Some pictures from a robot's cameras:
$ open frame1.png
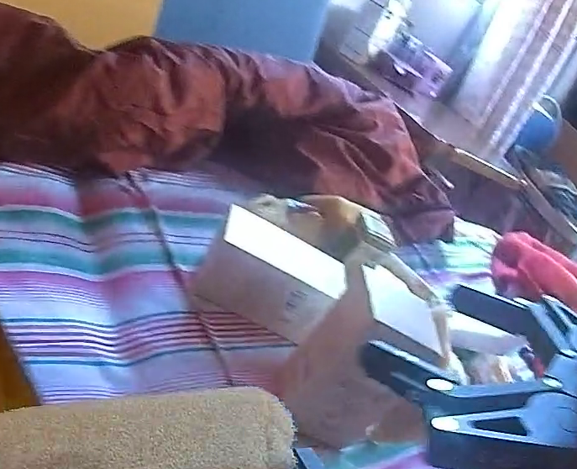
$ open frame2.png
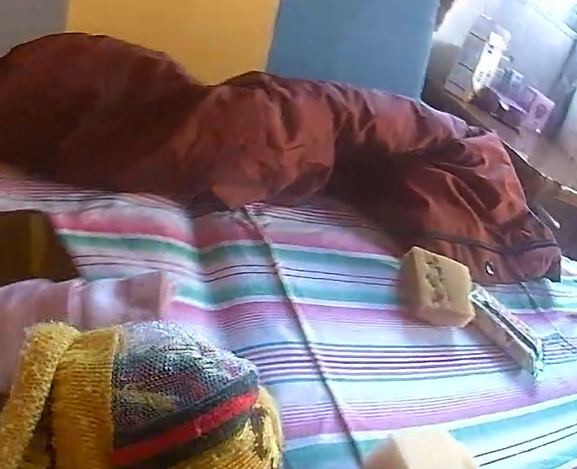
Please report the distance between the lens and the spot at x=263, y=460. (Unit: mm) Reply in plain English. Depth: 93 millimetres.
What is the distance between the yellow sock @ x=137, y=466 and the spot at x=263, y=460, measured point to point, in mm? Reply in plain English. Just about 24 millimetres.
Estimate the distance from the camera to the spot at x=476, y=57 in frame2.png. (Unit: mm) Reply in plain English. I'd estimate 1242 millimetres.
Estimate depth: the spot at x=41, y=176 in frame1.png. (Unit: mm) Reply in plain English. The camera is 370 millimetres from the spot at x=41, y=176 in frame1.png.
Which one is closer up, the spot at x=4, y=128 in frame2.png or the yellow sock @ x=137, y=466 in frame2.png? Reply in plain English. The yellow sock @ x=137, y=466 in frame2.png, by the look of it.
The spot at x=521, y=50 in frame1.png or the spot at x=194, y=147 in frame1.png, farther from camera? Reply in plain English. Probably the spot at x=521, y=50 in frame1.png.
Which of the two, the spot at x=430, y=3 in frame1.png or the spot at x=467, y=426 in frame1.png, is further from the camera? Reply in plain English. It's the spot at x=430, y=3 in frame1.png.
